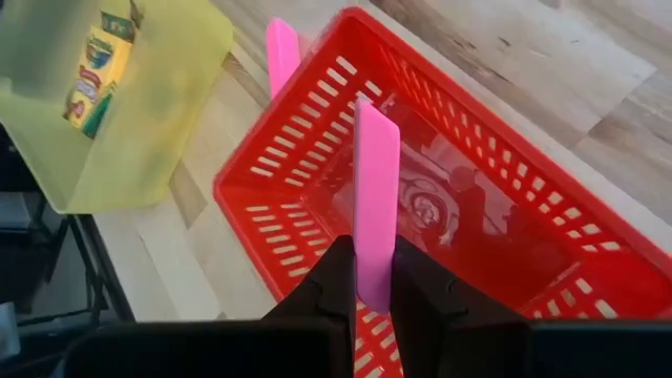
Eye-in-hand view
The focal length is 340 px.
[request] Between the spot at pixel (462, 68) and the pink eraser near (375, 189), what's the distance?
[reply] roughly 121mm
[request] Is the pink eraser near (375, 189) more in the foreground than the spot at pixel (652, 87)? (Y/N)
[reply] Y
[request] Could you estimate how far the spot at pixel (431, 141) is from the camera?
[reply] roughly 179mm
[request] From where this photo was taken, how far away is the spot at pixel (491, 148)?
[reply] roughly 129mm
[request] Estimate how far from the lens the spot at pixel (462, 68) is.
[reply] roughly 177mm
